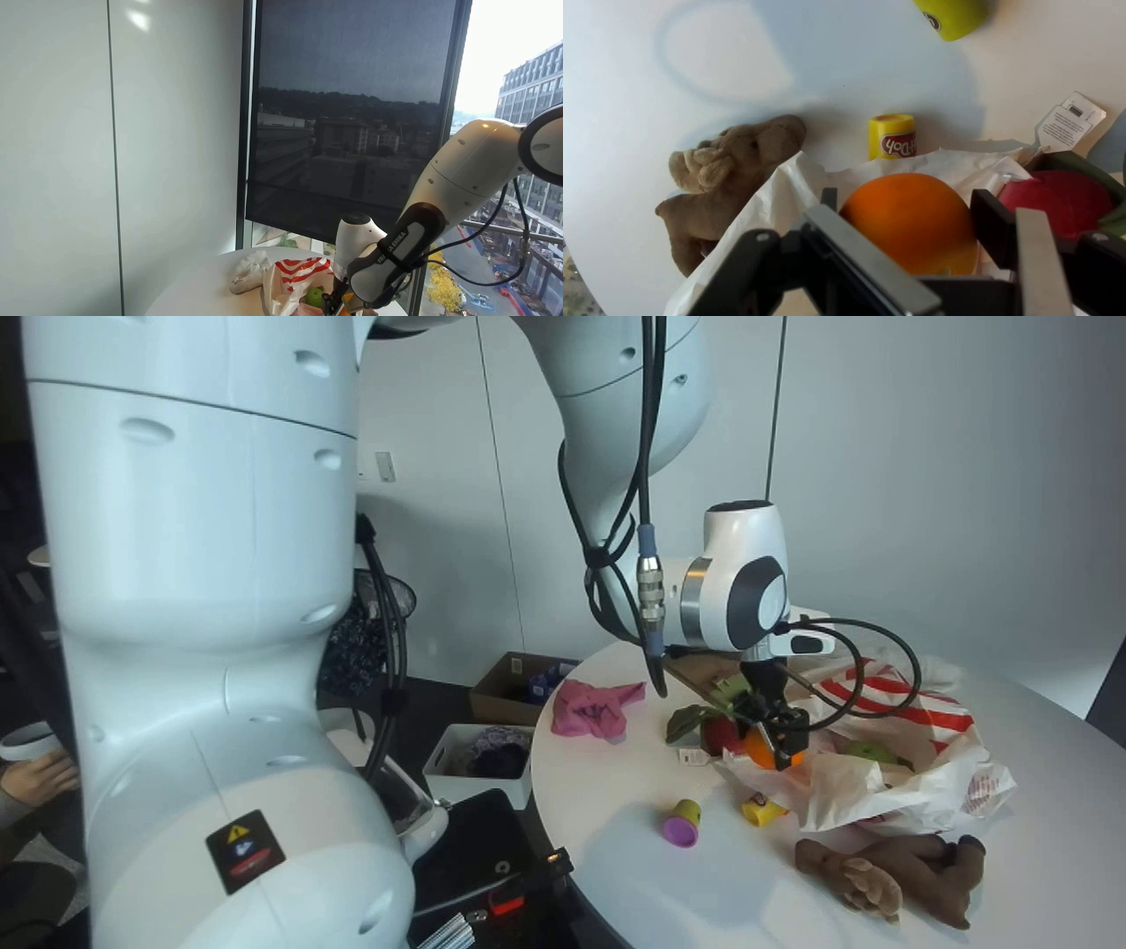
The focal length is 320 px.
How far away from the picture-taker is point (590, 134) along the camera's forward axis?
324 millimetres

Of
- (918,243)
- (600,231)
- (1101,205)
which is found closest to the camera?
(918,243)

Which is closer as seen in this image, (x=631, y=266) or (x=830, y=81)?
(x=830, y=81)

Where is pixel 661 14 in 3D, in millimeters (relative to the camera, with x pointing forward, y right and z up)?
(269, -153, 122)

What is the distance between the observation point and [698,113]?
30.5 centimetres

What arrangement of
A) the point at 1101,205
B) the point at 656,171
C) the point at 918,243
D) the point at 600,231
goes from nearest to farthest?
the point at 918,243 < the point at 1101,205 < the point at 656,171 < the point at 600,231

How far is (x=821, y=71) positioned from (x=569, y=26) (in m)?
0.222

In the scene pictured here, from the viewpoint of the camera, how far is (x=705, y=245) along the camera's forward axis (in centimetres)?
32.4

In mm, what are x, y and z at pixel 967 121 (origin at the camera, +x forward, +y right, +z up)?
(287, 107, 34)

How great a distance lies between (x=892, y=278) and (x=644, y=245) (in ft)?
1.320

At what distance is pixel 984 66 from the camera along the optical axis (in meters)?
0.265

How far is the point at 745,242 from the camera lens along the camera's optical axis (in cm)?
10.5

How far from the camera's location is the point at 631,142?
0.325 metres

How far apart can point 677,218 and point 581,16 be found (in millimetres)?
192

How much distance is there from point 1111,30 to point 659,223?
46.5 centimetres

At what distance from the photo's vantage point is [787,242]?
0.378ft

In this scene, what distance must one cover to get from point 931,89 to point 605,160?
336 mm

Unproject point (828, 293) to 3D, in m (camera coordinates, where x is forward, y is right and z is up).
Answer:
(0.104, -0.006, -0.043)

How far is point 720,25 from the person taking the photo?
269 millimetres

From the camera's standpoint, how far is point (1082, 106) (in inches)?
10.66

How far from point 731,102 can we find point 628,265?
0.886 ft

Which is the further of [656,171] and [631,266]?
[631,266]

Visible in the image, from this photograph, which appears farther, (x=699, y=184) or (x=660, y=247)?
(x=660, y=247)
